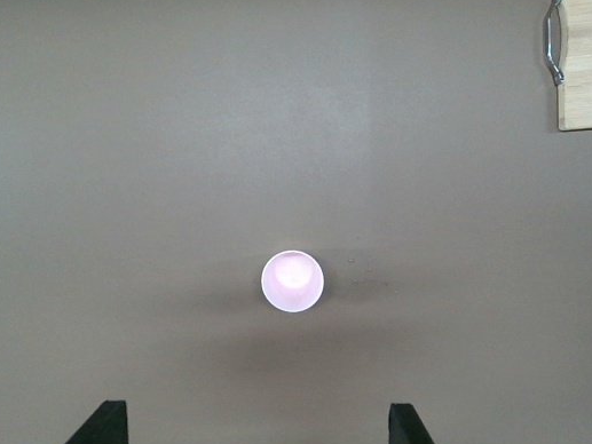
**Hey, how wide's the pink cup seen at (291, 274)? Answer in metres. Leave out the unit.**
0.080

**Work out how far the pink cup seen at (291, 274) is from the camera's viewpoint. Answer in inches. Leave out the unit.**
23.5

